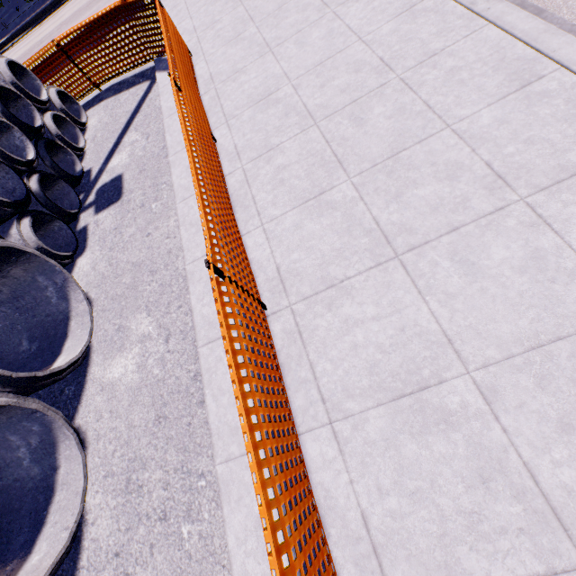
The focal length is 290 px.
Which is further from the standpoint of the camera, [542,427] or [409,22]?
[409,22]

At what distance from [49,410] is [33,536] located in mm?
1387

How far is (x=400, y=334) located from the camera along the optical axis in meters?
2.70

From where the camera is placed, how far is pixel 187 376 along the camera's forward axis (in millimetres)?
3529

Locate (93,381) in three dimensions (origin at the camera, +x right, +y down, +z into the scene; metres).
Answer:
(-2.74, 1.31, 4.05)

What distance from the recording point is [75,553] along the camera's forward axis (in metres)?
3.19

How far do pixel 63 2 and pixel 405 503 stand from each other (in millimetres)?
23873

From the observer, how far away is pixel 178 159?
16.8 ft

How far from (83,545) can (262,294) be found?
3.40 m

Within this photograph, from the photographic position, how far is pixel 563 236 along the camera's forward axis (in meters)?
2.52

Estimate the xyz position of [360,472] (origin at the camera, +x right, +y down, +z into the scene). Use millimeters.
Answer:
(604, 1535, 2402)

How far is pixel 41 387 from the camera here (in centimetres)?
360

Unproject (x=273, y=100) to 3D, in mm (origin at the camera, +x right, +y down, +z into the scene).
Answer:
(-247, -3125, 4797)

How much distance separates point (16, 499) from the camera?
3.67 m

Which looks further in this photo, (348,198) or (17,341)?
(17,341)

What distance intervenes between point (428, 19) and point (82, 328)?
6.94m

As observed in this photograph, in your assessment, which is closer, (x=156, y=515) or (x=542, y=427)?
(x=542, y=427)

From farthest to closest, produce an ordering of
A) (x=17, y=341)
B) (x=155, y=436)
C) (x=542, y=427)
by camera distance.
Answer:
(x=17, y=341)
(x=155, y=436)
(x=542, y=427)

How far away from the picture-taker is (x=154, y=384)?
144 inches

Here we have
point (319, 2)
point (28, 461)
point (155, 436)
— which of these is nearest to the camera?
point (155, 436)

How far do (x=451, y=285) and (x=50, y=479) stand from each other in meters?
5.16

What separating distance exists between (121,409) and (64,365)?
0.99m

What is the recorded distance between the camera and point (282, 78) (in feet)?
16.2
